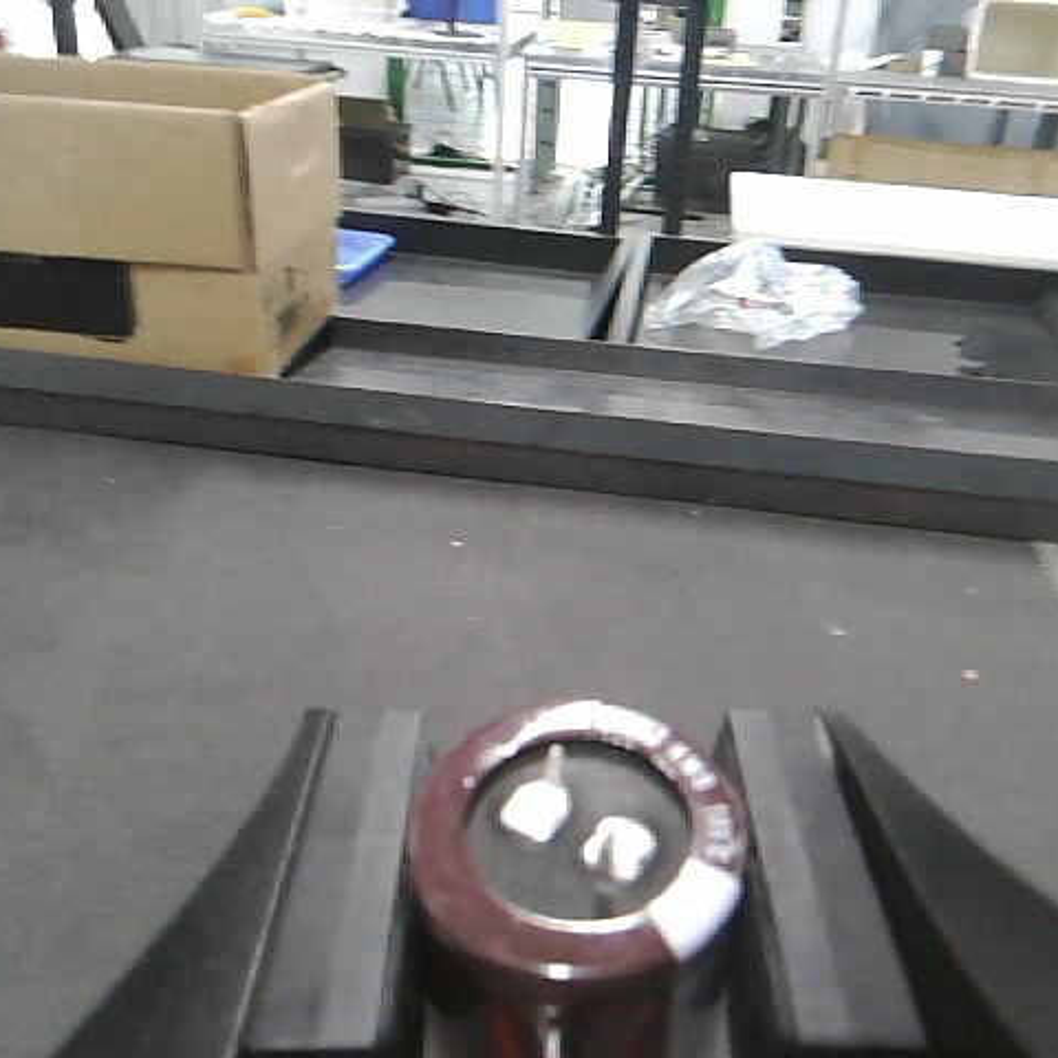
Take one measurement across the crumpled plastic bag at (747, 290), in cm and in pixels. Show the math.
Actual size ≈ 28.7 cm
Edges: (675, 279), (860, 308)
Size in pixels = √((860 − 675)² + (308 − 279)²) = 187 px
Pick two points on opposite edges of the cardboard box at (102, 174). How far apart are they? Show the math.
Actual size ≈ 29.3 cm
Edges: (90, 356), (110, 61)
Size in pixels = √((110 − 90)² + (356 − 61)²) = 296 px
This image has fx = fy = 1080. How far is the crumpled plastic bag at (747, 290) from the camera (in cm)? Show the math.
Distance = focal length × actual size ÷ size in pixels = 1080 × 28.7 ÷ 187 = 165.8 cm
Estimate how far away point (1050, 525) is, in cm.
93.2
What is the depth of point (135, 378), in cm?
97.7
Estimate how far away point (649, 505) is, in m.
0.96
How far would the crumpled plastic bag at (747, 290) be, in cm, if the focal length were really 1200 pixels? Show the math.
Distance = focal length × actual size ÷ size in pixels = 1200 × 28.7 ÷ 187 = 184.2 cm
